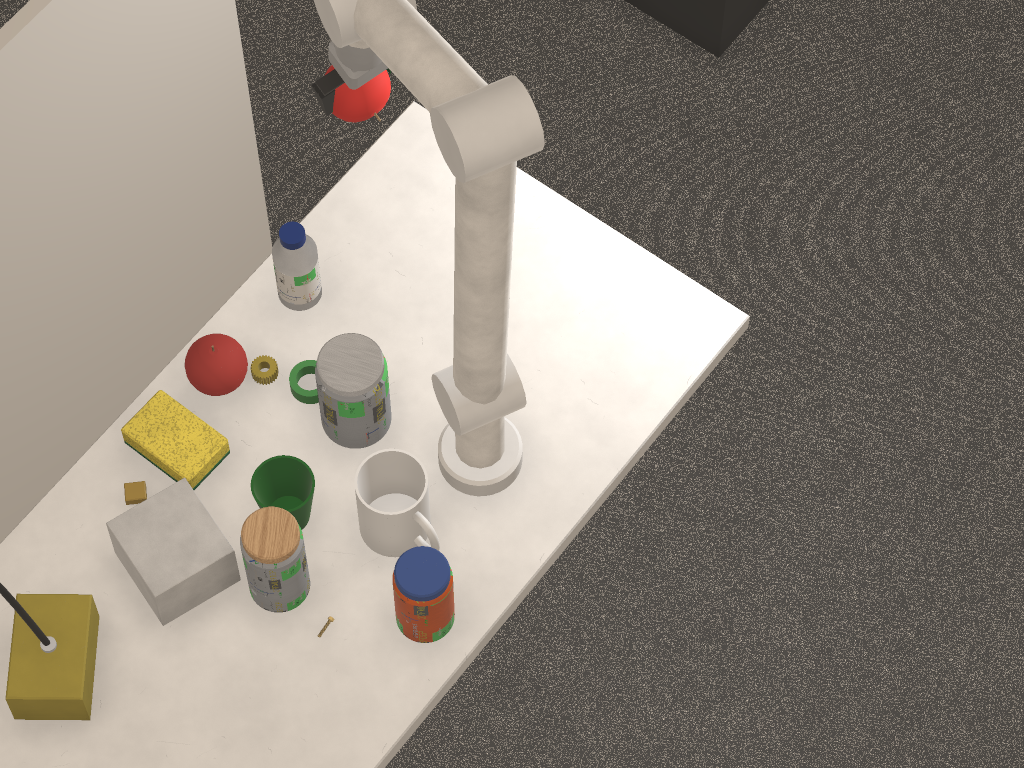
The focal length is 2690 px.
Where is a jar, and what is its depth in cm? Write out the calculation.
Position in the image: (353, 390)
Edges: (318, 394), (388, 387)
Size in pixels = √((388 - 318)² + (394 - 387)²) = 70 px
Real size ≈ 7.9 cm
Depth = focal length · real size / size in pixels = 2690 · 7.9 / 70 = 303.6 cm
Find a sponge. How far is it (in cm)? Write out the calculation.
Position in the image: (175, 440)
Edges: (137, 412), (213, 469)
Size in pixels = √((213 - 137)² + (469 - 412)²) = 95 px
Real size ≈ 11.1 cm
Depth = focal length · real size / size in pixels = 2690 · 11.1 / 95 = 314.3 cm
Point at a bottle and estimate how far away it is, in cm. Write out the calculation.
Position in the image: (296, 268)
Edges: (274, 269), (318, 263)
Size in pixels = √((318 - 274)² + (269 - 263)²) = 44 px
Real size ≈ 5.2 cm
Depth = focal length · real size / size in pixels = 2690 · 5.2 / 44 = 317.9 cm
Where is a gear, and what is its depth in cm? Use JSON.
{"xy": [266, 375], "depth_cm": 310.9}
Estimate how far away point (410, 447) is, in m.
3.08
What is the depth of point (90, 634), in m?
2.92
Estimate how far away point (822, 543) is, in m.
3.99
